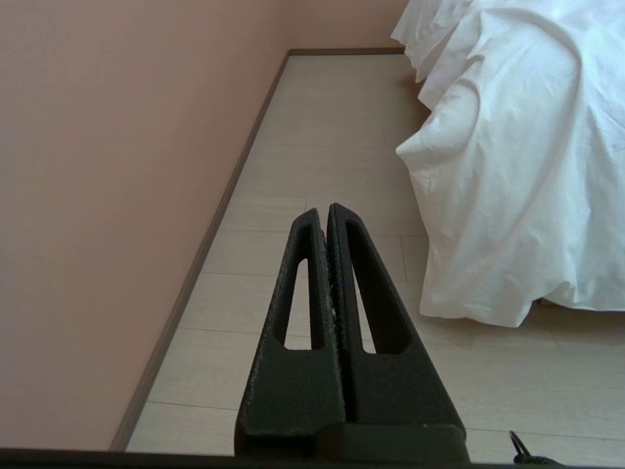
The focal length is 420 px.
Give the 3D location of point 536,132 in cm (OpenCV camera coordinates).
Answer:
(36.6, -16.7, 71.9)

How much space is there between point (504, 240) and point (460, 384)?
0.31 metres

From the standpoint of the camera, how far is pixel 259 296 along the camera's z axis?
107.6 cm

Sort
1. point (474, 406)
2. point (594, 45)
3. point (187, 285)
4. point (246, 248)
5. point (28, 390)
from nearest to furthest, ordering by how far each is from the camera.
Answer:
point (28, 390), point (594, 45), point (474, 406), point (187, 285), point (246, 248)

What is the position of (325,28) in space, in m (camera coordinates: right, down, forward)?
(0.082, -1.330, 2.765)

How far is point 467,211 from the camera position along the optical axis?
2.612 ft

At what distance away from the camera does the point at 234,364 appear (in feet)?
3.00

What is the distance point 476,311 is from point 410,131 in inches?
45.45

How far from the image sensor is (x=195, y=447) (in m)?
0.76

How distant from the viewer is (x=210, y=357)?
925 mm

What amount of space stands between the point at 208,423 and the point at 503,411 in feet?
1.86

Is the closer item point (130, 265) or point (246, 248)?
point (130, 265)

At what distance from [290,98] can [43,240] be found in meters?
1.86

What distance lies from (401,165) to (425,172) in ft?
2.56

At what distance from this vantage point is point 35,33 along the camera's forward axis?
51.9 cm

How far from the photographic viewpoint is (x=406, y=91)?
2.23 meters

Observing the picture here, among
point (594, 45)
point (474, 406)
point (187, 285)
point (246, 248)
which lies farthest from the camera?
point (246, 248)

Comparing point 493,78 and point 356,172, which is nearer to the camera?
point 493,78

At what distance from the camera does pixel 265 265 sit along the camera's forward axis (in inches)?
45.98

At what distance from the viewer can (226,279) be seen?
1126mm

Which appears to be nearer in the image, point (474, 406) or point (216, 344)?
point (474, 406)

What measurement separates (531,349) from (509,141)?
473 mm

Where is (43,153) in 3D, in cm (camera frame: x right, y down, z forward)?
(-35.5, -10.7, 53.9)
